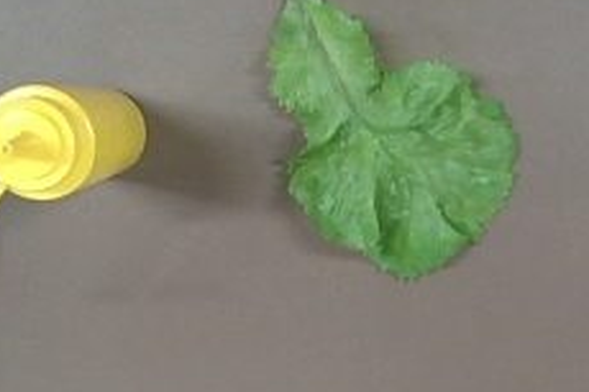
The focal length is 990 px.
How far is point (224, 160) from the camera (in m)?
0.553
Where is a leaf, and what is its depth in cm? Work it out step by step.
Pixel: (403, 170)
Edges: (273, 73), (489, 219)
Size in the image = √((489 - 273)² + (219 - 73)²) = 261 px
Real size ≈ 14.3 cm
Distance from the camera = focal length · real size / size in the image = 990 · 14.3 / 261 = 54.2 cm
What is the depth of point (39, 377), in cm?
58.4
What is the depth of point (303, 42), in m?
0.530
